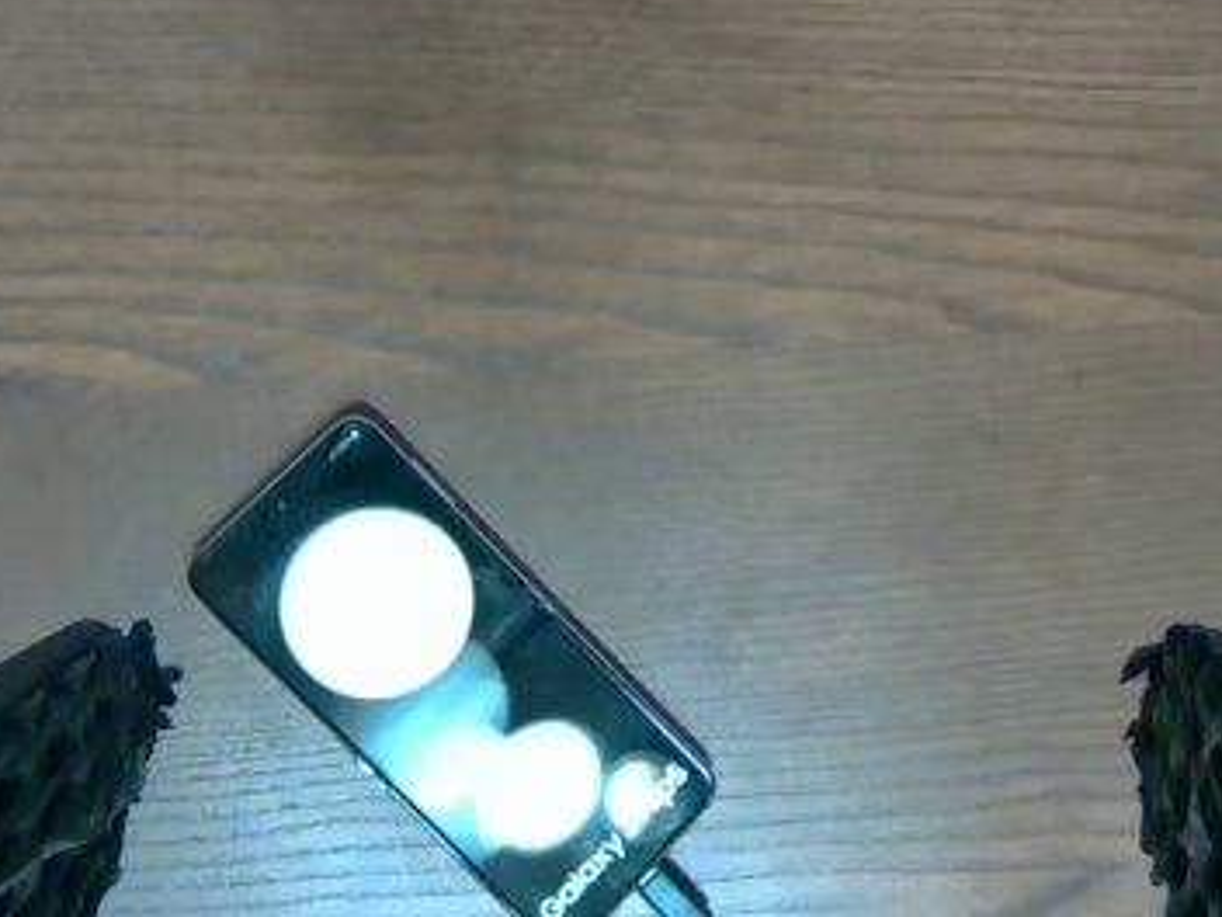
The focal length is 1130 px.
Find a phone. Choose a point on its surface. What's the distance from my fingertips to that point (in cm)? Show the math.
Where the fingertips would meet: at (639, 692), depth ≈ 9.5 cm
Phone: at (359, 581), depth ≈ 33.5 cm
Forward = object depth - fingertip depth = 33.5 - 9.5 = 24.0 cm
Right of the fingertips ≈ -8.6 cm
Down from the fingertips ≈ 5.2 cm
Straight-line distance = √(forward² + right² + down²) = √(24.0² + (-8.6)² + 5.2²) = 26.0 cm
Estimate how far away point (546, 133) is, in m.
0.369
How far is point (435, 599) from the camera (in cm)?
33.8
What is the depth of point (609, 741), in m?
0.344
